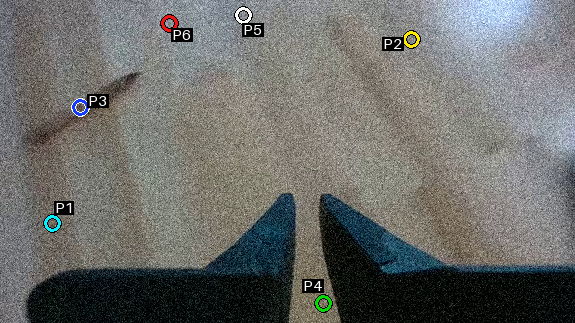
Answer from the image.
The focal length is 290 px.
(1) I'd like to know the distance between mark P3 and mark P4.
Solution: around 0.225 meters
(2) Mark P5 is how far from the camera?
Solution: around 0.248 meters
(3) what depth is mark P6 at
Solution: around 0.251 meters
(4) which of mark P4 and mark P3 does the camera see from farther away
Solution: mark P3
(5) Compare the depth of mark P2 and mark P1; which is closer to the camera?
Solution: mark P1
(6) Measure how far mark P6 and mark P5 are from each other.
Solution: around 0.064 meters
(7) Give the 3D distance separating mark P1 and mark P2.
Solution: around 0.289 meters
